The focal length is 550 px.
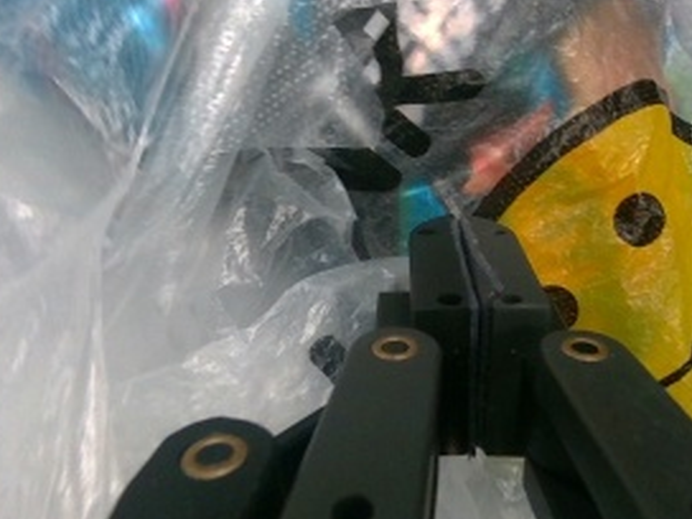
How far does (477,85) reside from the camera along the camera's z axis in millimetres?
139

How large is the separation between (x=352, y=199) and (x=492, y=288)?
0.076 meters

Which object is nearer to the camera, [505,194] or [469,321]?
[469,321]

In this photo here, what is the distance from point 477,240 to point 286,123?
0.075m

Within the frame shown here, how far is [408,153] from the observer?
0.486 ft

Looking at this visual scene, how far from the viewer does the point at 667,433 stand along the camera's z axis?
56 millimetres

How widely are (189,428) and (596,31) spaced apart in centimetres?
12.9

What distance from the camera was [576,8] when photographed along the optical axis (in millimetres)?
133

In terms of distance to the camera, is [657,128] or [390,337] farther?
[657,128]

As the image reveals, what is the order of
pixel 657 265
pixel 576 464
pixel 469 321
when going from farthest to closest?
pixel 657 265, pixel 469 321, pixel 576 464

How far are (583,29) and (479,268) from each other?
77 mm

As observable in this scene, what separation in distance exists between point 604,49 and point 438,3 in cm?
4.3

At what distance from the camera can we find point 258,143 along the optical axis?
0.543ft

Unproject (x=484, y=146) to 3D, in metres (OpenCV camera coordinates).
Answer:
(0.036, -0.029, 0.140)

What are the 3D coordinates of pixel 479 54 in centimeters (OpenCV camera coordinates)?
(3.4, -5.2, 13.8)

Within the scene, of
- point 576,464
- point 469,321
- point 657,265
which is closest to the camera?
point 576,464

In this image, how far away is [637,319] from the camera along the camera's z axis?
128 mm

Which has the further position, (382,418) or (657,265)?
(657,265)

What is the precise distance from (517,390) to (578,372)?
0.016m

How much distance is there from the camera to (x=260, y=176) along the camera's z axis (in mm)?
168

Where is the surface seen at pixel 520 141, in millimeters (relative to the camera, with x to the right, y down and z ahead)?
(44, -30, 136)

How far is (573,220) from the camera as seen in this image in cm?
13.1

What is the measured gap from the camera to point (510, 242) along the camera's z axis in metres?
0.106
